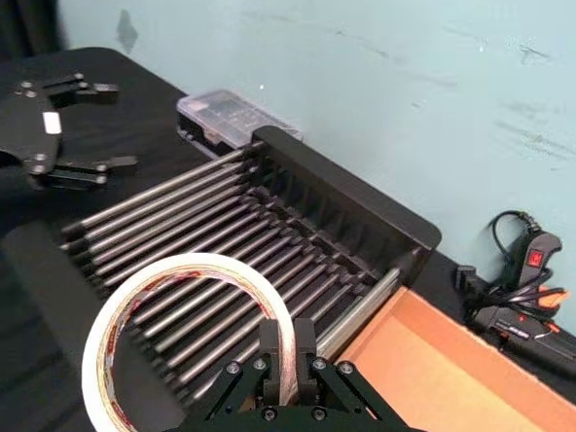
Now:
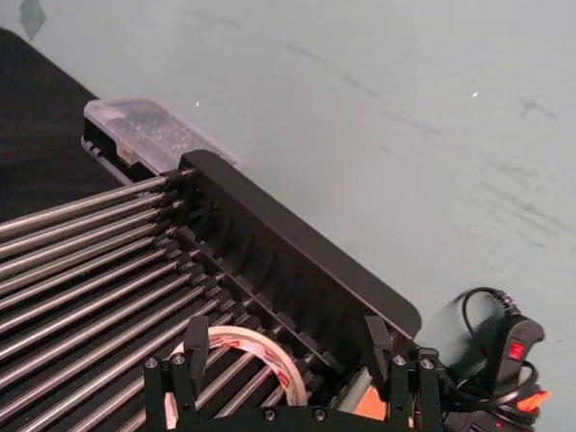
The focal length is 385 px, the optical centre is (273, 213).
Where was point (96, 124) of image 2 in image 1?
[187, 115]
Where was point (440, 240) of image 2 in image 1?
[469, 175]
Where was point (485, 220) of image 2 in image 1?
[503, 153]
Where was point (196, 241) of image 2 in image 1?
[270, 196]
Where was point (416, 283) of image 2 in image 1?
[454, 214]
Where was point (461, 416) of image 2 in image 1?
[489, 313]
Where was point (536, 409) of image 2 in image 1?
[558, 305]
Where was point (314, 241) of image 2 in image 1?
[356, 185]
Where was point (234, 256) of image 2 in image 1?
[300, 204]
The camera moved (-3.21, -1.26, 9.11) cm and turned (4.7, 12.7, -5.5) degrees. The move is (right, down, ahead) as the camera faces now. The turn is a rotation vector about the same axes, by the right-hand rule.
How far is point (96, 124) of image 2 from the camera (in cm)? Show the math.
Match in image 1: (187, 115)
Lens distortion: small
Without the rotation = (187, 115) rotated by (-4.7, -12.7, 5.5) degrees = (103, 130)
Disparity in x = 103 - 96 = 7 px, too small to triangulate
Depth by eye ~ 39.4 cm
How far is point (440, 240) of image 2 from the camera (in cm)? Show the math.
Match in image 1: (469, 175)
Lens distortion: small
Without the rotation = (469, 175) rotated by (-4.7, -12.7, 5.5) degrees = (372, 222)
Disparity in x = 372 - 440 = -68 px
Pixels from centre = 372 - 273 = 99 px
Depth = (focal length * move right - pixels from centre * move ahead) / disparity = (385 * (-3.21) - 99 * 9.11) / (-68) = (-1235.85 - 901.89) / (-68) = -2137.74 / (-68) = 31.4 cm
